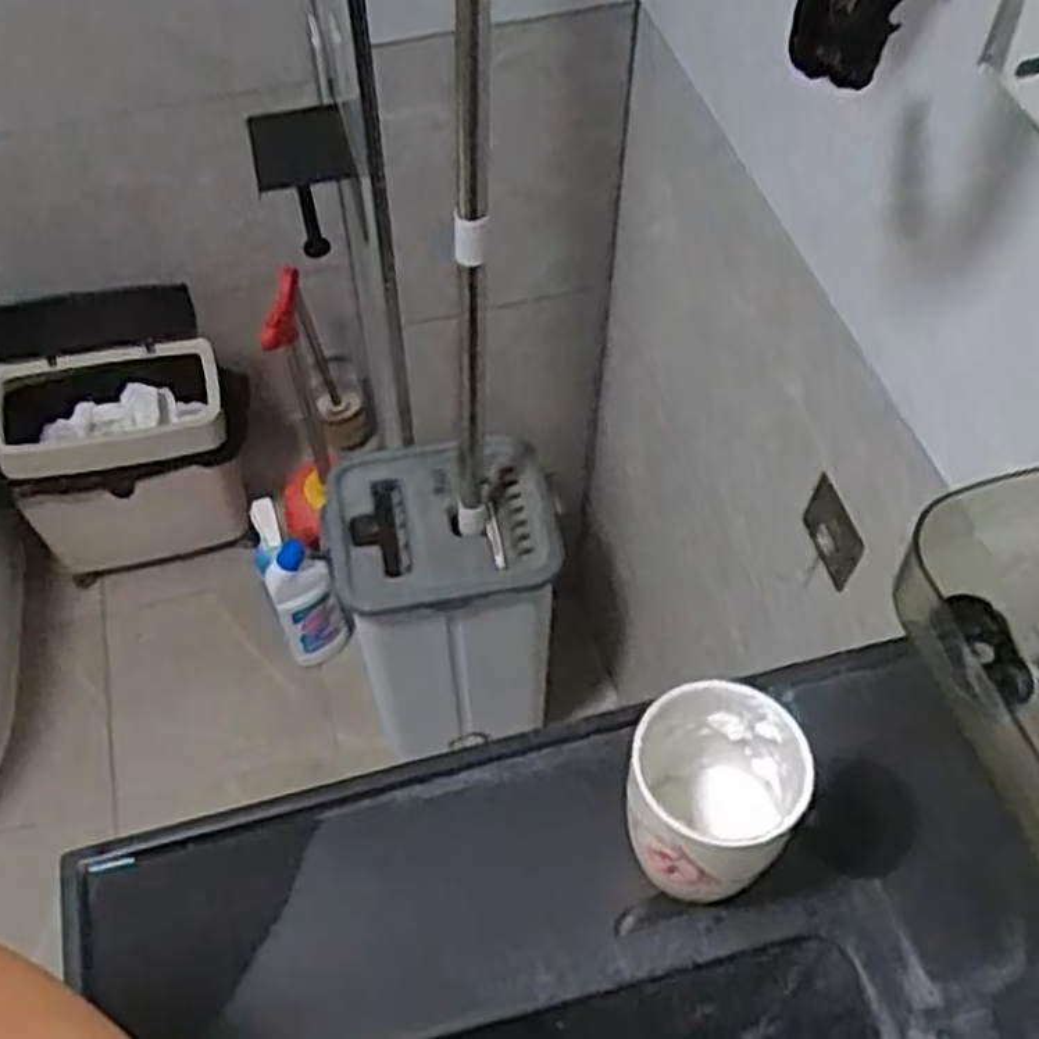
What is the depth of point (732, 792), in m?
0.46
